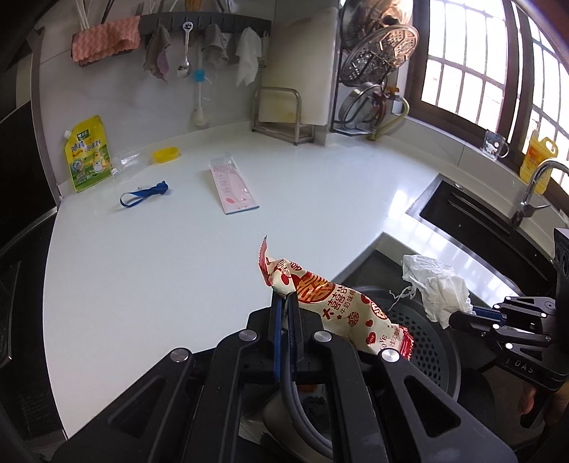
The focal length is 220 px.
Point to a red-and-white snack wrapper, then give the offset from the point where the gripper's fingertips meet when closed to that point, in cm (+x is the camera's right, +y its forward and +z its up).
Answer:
[331,303], offset (2.9, -0.4, -0.5)

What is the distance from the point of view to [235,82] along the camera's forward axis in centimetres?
56.3

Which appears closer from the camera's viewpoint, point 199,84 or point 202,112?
point 199,84

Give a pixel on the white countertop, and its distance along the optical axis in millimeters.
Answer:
(320, 199), 368 millimeters

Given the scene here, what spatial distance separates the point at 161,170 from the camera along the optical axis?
0.442 m

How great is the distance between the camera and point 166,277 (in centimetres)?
22.0

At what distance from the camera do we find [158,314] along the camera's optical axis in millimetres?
184

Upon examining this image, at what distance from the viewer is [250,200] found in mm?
345

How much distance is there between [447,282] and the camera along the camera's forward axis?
0.508ft

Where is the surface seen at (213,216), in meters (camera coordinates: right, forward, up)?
(-0.106, 0.311, 0.033)

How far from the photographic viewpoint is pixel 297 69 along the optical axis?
1.597ft

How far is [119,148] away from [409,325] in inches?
31.08

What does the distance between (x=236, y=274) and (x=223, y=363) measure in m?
0.174

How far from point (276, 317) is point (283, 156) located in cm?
49.4

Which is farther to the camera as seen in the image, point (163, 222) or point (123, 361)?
point (163, 222)

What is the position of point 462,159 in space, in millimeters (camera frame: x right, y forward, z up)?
(644, 553, 287)

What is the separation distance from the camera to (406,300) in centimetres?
30.3

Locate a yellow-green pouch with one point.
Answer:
[87,153]

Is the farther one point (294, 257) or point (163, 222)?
point (163, 222)

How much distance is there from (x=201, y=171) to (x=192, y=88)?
0.317 metres
